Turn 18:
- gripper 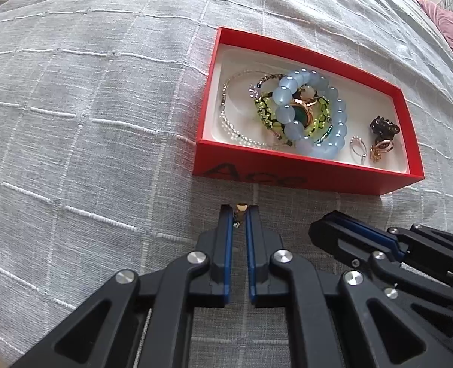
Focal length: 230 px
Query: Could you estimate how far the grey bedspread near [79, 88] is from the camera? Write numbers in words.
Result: Sixteen centimetres.
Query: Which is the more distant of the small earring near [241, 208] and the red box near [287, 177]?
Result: The red box.
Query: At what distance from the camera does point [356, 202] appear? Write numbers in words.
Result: Eighteen centimetres.
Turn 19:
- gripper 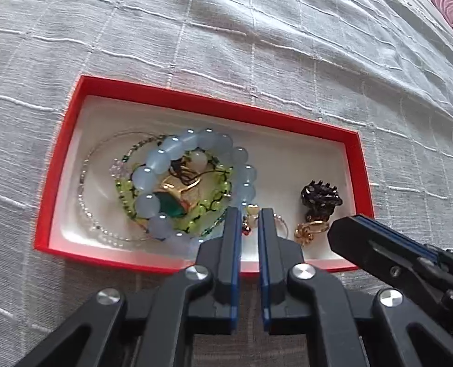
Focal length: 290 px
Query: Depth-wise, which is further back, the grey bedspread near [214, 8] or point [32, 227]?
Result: The grey bedspread near [214, 8].
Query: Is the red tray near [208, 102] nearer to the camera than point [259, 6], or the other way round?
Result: The red tray near [208, 102].
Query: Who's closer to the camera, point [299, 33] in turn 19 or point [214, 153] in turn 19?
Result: Point [214, 153] in turn 19.
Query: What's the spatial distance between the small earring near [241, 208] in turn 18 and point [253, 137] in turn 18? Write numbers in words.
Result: Four centimetres.
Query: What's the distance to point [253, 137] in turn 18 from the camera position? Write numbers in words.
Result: Fourteen centimetres.
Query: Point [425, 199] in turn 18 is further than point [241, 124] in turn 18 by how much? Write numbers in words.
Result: Seven centimetres.
